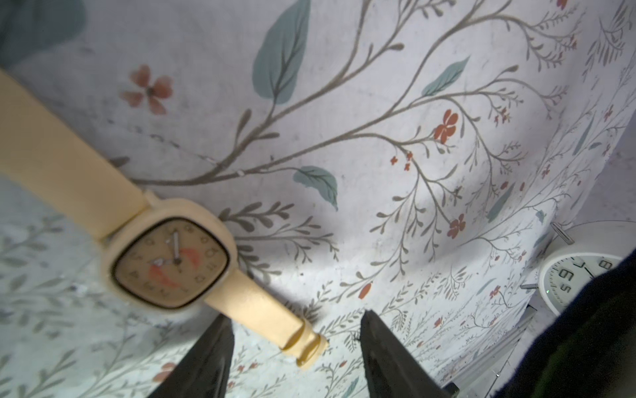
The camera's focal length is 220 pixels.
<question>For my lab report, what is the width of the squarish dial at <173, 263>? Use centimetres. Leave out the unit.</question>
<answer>2.8</answer>
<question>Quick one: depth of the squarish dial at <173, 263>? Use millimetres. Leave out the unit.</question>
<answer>70</answer>
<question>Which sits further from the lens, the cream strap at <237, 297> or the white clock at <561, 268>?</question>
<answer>white clock</answer>
